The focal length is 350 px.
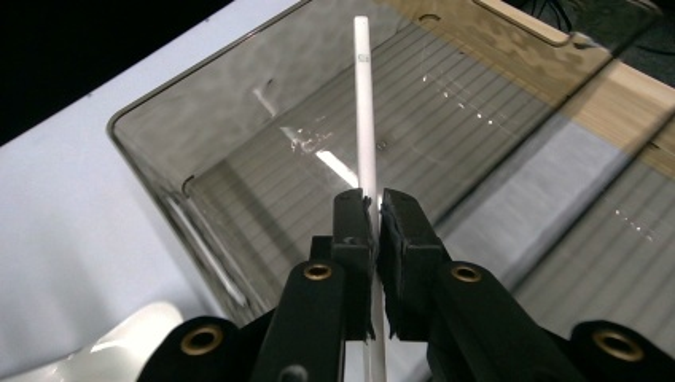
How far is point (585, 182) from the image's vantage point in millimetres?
220

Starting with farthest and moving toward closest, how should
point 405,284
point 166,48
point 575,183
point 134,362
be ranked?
point 166,48
point 575,183
point 134,362
point 405,284

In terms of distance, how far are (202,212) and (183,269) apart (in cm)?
4.0

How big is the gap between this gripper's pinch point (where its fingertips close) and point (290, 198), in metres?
0.131

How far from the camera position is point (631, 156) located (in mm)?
224

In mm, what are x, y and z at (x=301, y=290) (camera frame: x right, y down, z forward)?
(-7, 18, 64)

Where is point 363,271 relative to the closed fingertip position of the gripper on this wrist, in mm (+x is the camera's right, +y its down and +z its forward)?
(-3, 11, -37)

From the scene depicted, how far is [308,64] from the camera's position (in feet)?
0.828

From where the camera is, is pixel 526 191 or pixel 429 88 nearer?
pixel 526 191

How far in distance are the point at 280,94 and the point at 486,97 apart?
151 millimetres

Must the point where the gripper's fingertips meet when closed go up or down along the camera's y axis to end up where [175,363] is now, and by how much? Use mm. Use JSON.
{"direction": "down", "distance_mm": 20}

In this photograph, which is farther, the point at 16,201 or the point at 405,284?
the point at 16,201

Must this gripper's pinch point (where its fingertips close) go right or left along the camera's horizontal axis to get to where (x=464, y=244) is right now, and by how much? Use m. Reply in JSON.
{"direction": "right", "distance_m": 0.069}

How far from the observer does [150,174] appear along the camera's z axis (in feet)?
0.607

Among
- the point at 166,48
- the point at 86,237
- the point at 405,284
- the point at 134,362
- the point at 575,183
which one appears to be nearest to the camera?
the point at 405,284

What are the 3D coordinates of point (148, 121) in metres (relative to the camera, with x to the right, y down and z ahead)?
(-0.107, -0.040, 0.196)

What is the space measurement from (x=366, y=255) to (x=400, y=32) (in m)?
0.267

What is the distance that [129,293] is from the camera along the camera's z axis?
0.727 ft

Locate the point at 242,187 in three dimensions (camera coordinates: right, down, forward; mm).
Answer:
(-67, -3, 246)

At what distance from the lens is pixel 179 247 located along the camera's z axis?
0.760ft

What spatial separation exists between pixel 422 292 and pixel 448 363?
0.60 inches

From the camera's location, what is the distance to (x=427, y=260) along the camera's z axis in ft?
0.243

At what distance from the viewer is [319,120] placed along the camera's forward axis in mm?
262

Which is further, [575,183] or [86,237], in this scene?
[86,237]

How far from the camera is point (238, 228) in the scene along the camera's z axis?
9.15 inches

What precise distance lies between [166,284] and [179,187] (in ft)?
0.217

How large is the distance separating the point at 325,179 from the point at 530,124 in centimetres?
14.8
